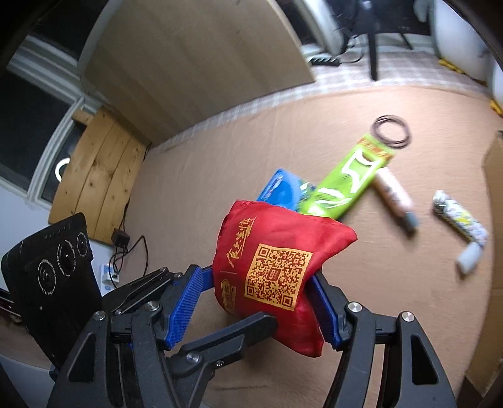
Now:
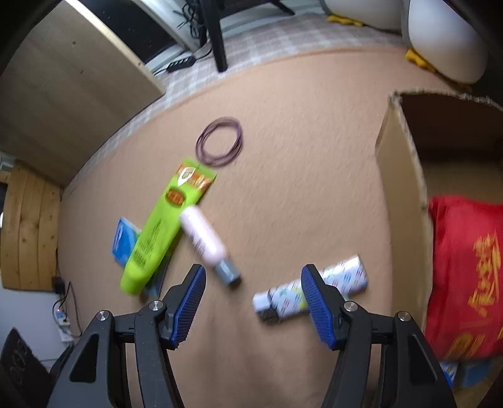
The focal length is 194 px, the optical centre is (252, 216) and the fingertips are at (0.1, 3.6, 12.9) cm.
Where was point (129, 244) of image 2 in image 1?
[292, 192]
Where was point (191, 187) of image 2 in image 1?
[375, 156]
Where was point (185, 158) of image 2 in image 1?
[364, 134]
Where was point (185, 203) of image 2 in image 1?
[373, 165]
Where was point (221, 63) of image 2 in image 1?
[375, 74]
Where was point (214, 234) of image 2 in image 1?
[405, 192]
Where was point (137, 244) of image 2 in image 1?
[319, 189]
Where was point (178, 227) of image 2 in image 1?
[369, 182]
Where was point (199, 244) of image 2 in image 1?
[393, 196]
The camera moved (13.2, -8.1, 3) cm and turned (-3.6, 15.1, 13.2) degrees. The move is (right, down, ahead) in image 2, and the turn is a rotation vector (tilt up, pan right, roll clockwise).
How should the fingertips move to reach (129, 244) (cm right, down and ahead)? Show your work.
In image 1: (292, 192)
Lens distortion: too large to triangulate
Depth by eye ~ 20.8 cm
Right of the camera ~ -15.6 cm
Down from the camera ~ 3.5 cm
From the fingertips = (right, down, depth) - fingertips = (-15.6, 3.5, 20.8) - (0.1, 3.6, 12.9) = (-15.7, -0.1, 7.9) cm
Would the fingertips close on that exact spot? no
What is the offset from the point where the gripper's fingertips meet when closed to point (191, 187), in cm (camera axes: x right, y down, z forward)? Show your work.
In image 1: (375, 156)
Lens distortion: too large to triangulate
Depth by eye ~ 17.9 cm
Right of the camera ~ -5.9 cm
Down from the camera ~ -2.8 cm
From the fingertips = (right, down, depth) - fingertips = (-5.9, -2.8, 17.9) - (0.1, 3.6, 12.9) = (-6.0, -6.4, 5.0) cm
Would the fingertips close on that exact spot? no
